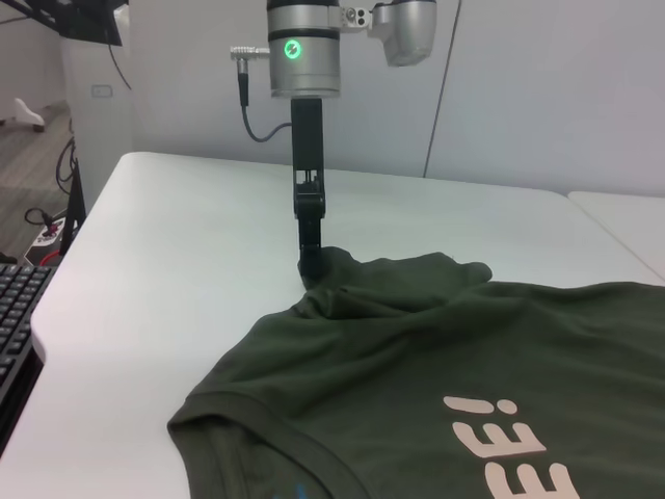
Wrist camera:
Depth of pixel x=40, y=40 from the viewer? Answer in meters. 3.118 meters.
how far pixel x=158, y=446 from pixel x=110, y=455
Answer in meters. 0.026 meters.
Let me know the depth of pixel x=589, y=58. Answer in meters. 0.809 meters.
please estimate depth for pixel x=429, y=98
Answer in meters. 0.819 meters.
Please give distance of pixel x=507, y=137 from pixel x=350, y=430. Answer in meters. 0.575 meters.
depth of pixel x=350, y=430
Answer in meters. 0.393 meters.
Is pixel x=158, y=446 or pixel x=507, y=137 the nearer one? Pixel x=158, y=446.
